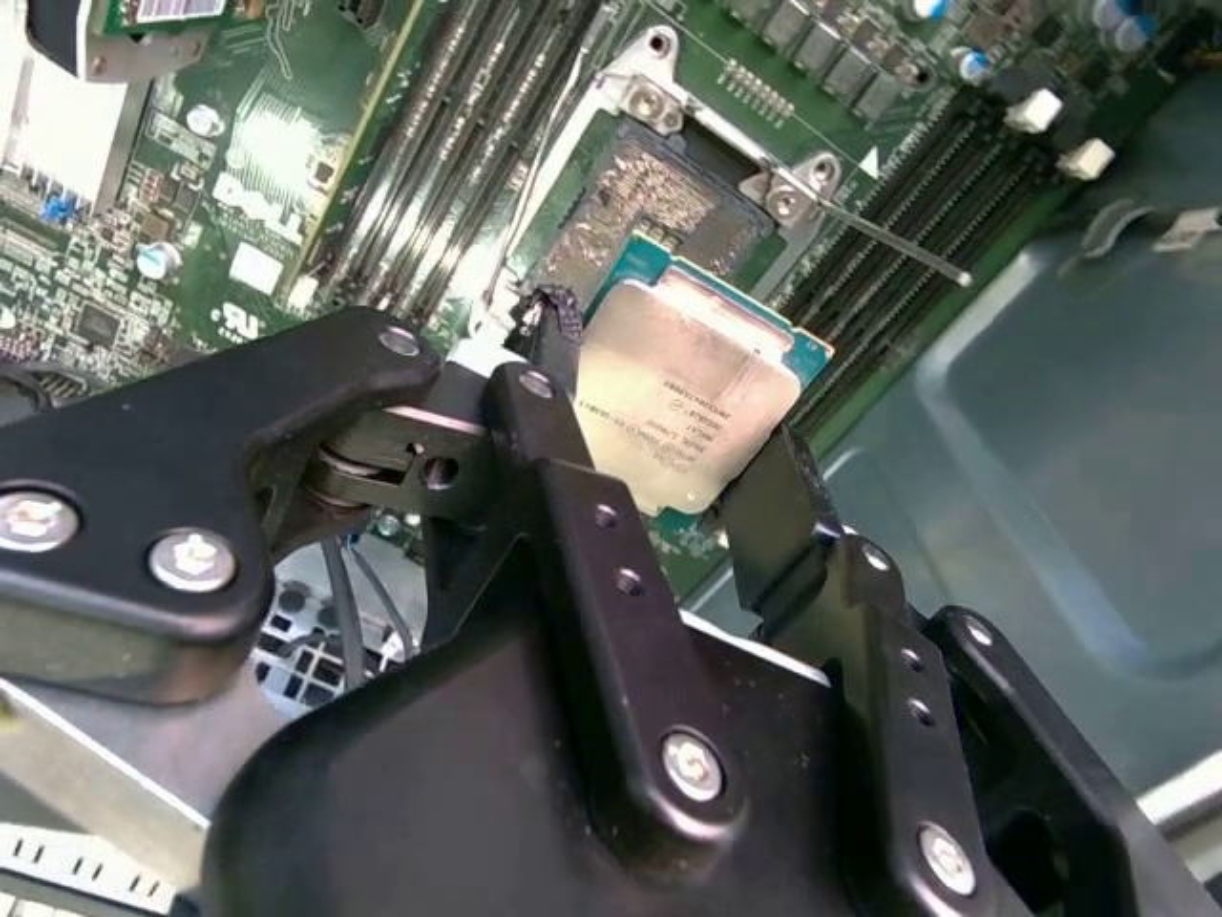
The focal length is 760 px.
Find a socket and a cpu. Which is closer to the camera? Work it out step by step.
Socket: pixel (659, 201), depth ≈ 21.3 cm
Cpu: pixel (697, 384), depth ≈ 14.7 cm
Depths: 14.7 < 21.3
Answer: cpu
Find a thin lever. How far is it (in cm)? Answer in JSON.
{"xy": [904, 245], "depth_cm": 21.9}
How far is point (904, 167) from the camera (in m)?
0.209
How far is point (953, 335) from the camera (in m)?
0.233
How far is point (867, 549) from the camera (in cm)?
12.7
